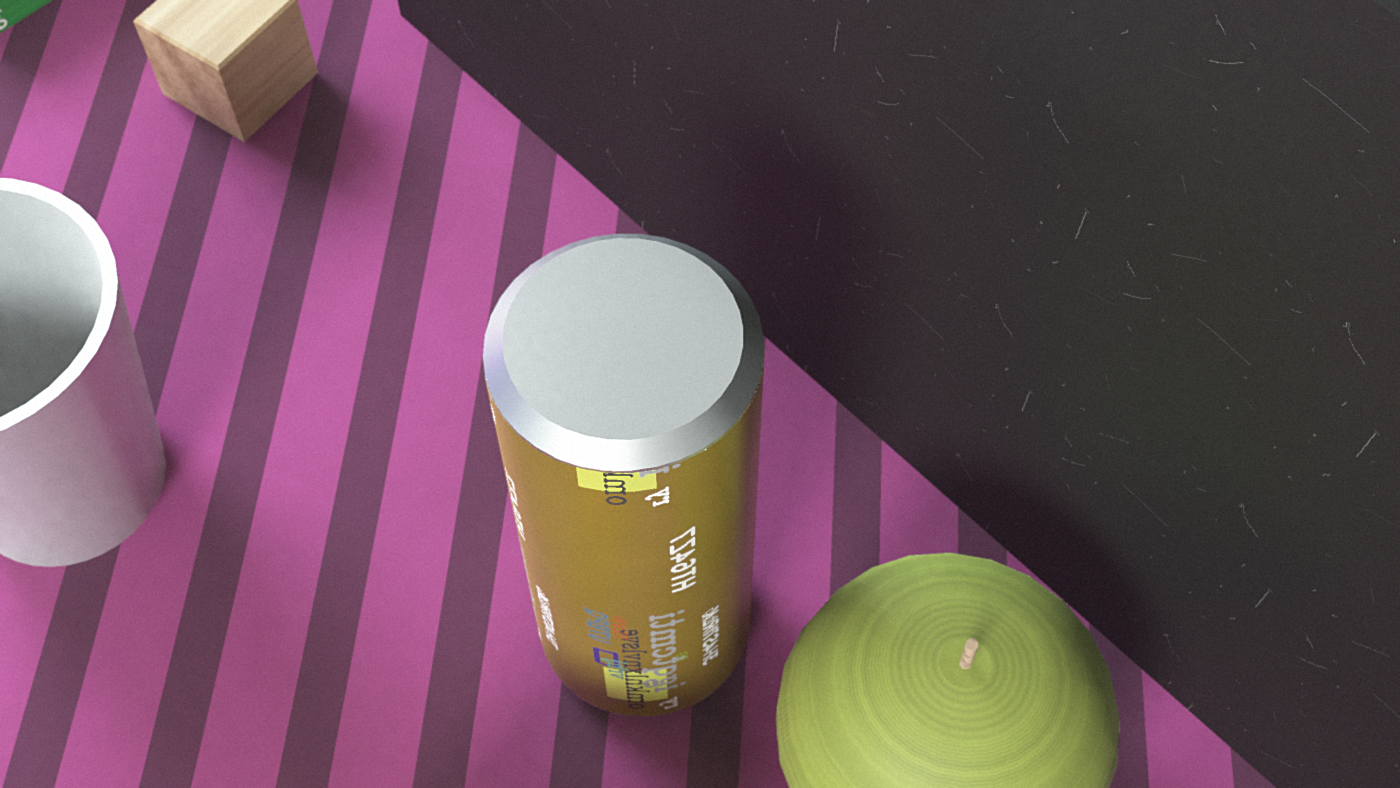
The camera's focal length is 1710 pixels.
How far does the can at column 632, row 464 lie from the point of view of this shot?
30.9 cm

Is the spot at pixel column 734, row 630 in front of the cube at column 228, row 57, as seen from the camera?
yes

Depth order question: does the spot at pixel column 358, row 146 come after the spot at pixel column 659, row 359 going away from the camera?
yes

